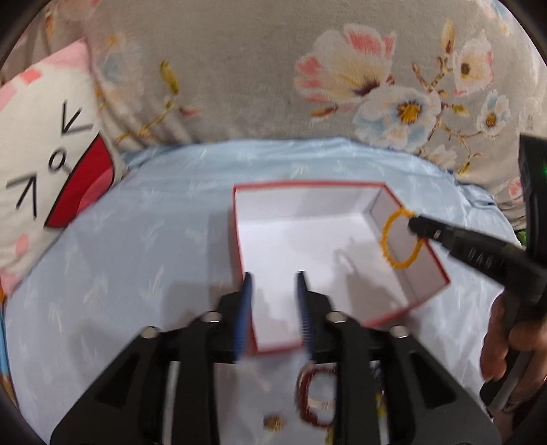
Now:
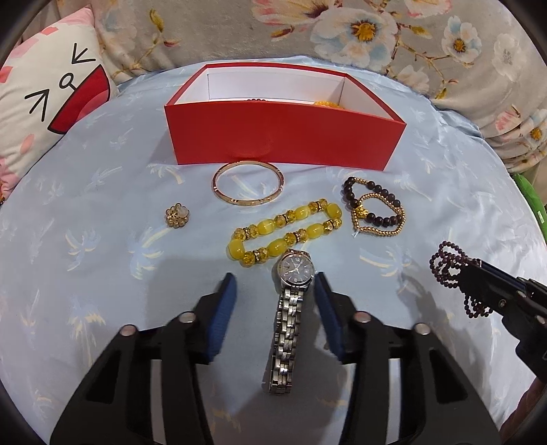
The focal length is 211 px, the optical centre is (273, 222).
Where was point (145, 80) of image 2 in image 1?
[158, 159]
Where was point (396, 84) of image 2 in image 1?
[426, 165]
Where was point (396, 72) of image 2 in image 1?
[428, 152]
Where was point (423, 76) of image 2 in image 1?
[452, 154]
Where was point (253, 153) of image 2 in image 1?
hidden
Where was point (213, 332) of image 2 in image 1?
on the gripper
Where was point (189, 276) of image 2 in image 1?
out of view
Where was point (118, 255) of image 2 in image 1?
out of view
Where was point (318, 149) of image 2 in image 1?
hidden
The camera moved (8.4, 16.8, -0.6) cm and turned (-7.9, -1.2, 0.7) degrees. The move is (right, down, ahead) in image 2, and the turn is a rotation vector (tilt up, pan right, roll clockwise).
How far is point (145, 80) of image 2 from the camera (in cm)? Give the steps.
Match in image 1: (158, 159)
Lens distortion: too large to triangulate
Depth ≈ 33.8 cm
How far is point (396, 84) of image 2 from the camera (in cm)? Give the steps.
Match in image 1: (426, 165)
Lens distortion: too large to triangulate
Depth ≈ 42.7 cm
